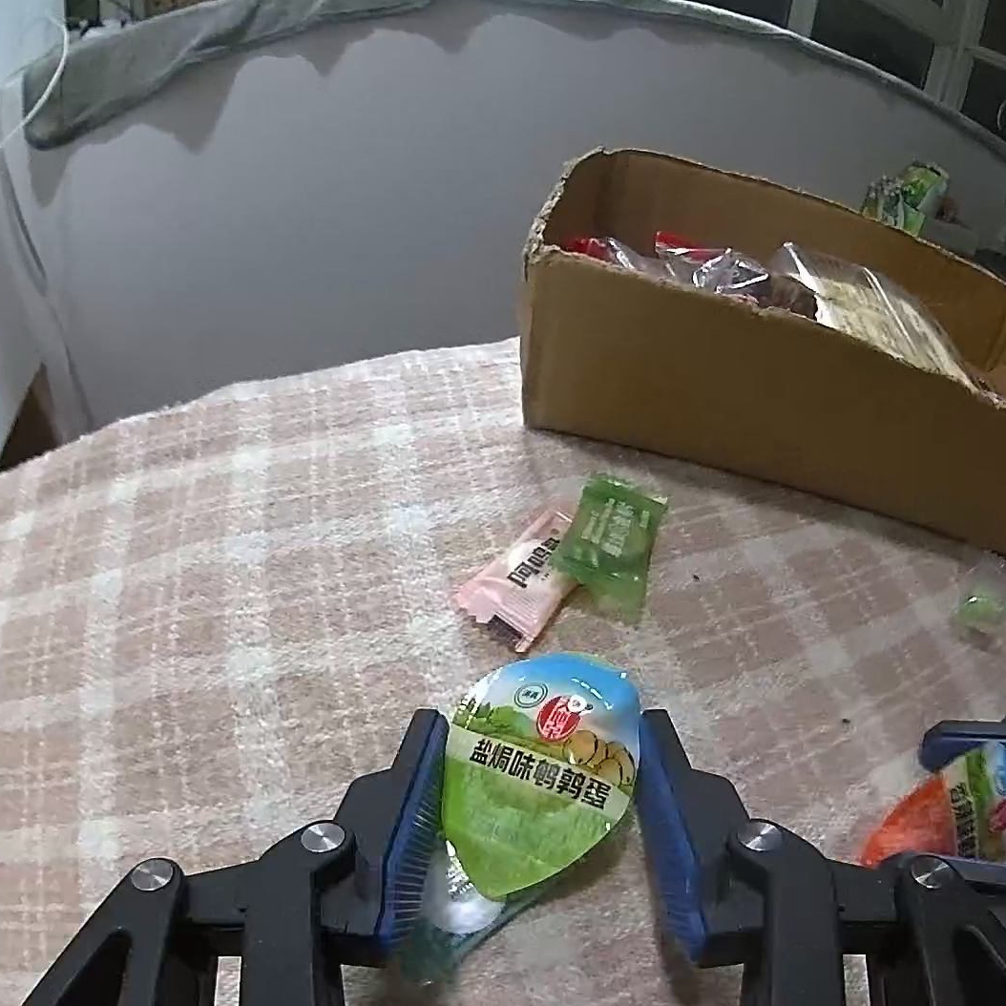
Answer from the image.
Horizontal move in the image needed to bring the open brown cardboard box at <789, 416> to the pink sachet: left.
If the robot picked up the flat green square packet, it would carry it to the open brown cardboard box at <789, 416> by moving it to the right in the frame.
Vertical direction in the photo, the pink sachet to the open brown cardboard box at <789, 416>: up.
